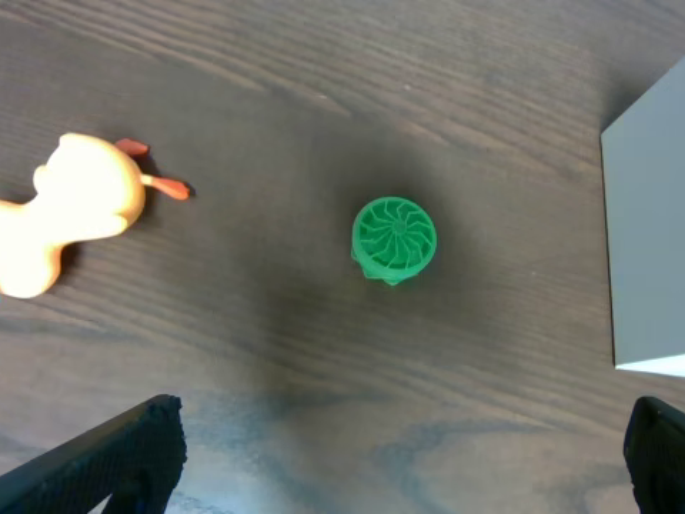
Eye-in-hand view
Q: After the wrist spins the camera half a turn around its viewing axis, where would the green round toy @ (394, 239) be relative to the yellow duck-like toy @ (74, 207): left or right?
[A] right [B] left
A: B
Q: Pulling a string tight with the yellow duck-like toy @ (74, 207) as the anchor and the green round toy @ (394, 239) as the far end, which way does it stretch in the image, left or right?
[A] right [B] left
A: A
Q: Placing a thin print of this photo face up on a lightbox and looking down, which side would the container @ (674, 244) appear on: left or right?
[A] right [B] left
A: A
